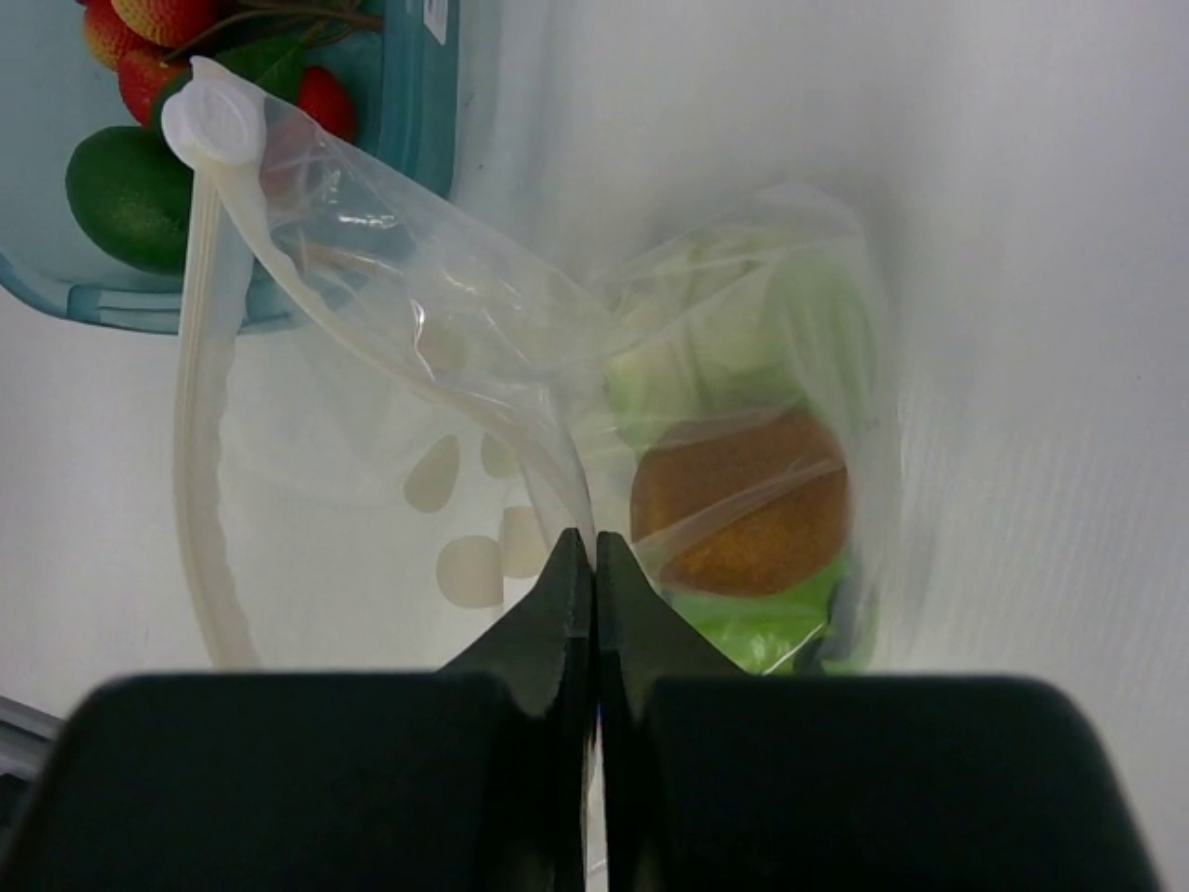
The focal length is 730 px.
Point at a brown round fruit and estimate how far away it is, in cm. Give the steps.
Location: (762, 493)
Edges: (632, 519), (848, 494)
Apparent size = √((848 − 632)² + (519 − 494)²) = 217 px
Real size ≈ 8.5 cm
Distance from the camera = focal length × real size ÷ apparent size = 730 × 8.5 ÷ 217 = 28.6 cm
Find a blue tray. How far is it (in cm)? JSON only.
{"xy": [60, 97], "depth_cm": 37.2}
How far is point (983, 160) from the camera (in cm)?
27.8
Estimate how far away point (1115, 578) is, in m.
0.278
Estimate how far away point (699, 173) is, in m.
0.312
